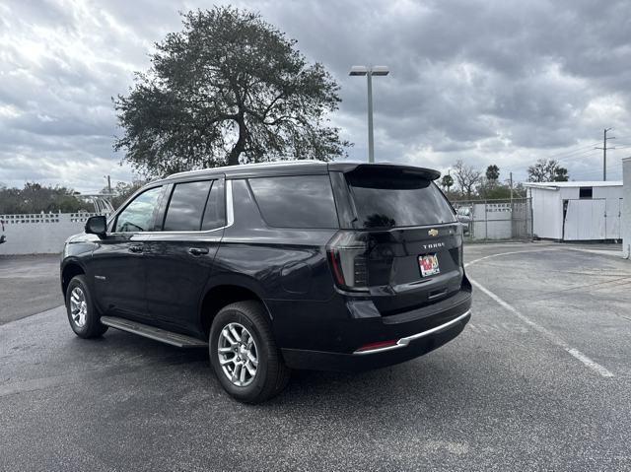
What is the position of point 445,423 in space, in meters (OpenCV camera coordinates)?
(0.93, 1.34, 3.23)

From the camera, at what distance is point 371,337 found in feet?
10.1

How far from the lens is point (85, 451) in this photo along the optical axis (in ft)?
9.71

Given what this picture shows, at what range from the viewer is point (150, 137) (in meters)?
21.0

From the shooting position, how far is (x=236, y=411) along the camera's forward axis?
137 inches

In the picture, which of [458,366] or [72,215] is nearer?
[458,366]

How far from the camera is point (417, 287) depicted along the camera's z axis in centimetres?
340

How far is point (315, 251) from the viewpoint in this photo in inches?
124

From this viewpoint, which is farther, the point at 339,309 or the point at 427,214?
the point at 427,214

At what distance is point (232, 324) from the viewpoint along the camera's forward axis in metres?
3.66

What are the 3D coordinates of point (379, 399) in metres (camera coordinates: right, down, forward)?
(0.51, 1.32, 3.64)

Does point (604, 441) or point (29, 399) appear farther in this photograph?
point (29, 399)

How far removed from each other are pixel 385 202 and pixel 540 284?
7076mm

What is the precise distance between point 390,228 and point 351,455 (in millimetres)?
1542

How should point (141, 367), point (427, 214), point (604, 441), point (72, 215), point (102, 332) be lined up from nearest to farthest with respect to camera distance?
point (604, 441) → point (427, 214) → point (141, 367) → point (102, 332) → point (72, 215)

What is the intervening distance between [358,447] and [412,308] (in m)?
1.05

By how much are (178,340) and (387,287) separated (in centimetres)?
207

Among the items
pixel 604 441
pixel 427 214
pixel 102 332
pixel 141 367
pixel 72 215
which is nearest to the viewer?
pixel 604 441

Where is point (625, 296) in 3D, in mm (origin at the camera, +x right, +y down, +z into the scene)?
(5377, 1043, 7832)

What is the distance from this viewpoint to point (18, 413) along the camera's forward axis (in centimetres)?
356

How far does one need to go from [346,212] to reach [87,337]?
4.12 metres

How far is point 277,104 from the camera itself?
21750 mm

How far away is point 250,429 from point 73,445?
118 centimetres
